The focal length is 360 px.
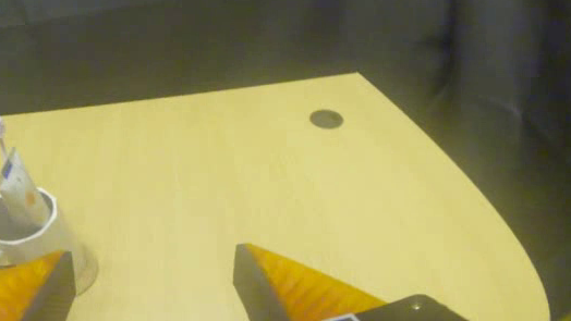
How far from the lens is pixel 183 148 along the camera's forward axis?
479 mm

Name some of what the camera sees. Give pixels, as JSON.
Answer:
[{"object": "cup", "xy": [15, 234]}]

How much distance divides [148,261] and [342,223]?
21.2cm

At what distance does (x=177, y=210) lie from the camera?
0.39 metres

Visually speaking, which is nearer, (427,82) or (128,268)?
(128,268)

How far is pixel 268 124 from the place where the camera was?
1.770 ft

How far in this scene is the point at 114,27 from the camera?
1.733 ft

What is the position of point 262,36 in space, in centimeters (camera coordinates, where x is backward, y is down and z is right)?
(-62.2, -26.1, -3.5)

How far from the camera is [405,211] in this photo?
40.8cm

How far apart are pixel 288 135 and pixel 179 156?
0.535 ft

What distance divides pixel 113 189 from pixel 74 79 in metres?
0.35

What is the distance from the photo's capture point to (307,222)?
39.3 centimetres

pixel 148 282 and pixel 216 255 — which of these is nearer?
pixel 148 282

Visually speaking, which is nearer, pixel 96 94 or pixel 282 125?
pixel 282 125

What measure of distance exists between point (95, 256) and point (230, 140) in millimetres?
264

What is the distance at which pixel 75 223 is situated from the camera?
34.4 centimetres

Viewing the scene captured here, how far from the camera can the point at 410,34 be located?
2.278 feet

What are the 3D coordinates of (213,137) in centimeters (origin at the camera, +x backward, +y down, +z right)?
(-50.5, -3.8, -10.6)
